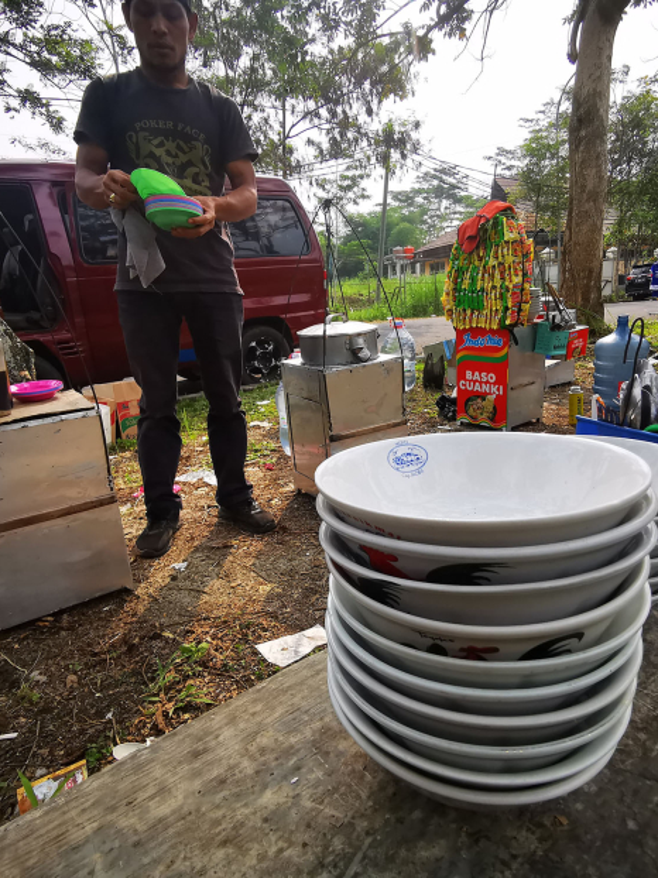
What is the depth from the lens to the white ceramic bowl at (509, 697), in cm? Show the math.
Opposite edges: (341, 637), (633, 650)
Actual size parallel to the image plane: about 33.5 cm
Size in pixels = sqrt((633 - 341)^2 + (650 - 637)^2) = 292 px
Focal length: about 530 px
Distance = focal length * actual size / size in pixels = 530 * 33.5 / 292 = 60.8 cm
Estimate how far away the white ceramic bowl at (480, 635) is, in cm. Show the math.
Opposite edges: (333, 579), (647, 577)
Actual size parallel to the image plane: about 35.0 cm
Size in pixels = sqrt((647 - 333)^2 + (579 - 577)^2) = 314 px
Distance = focal length * actual size / size in pixels = 530 * 35.0 / 314 = 59.1 cm
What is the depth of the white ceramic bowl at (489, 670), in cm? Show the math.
Opposite edges: (335, 603), (650, 607)
Actual size parallel to the image plane: about 36.3 cm
Size in pixels = sqrt((650 - 335)^2 + (607 - 603)^2) = 315 px
Distance = focal length * actual size / size in pixels = 530 * 36.3 / 315 = 61.1 cm
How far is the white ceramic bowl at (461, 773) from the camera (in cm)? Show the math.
Opposite edges: (332, 686), (621, 730)
Actual size parallel to the image plane: about 34.7 cm
Size in pixels = sqrt((621 - 332)^2 + (730 - 686)^2) = 292 px
Distance = focal length * actual size / size in pixels = 530 * 34.7 / 292 = 63.0 cm
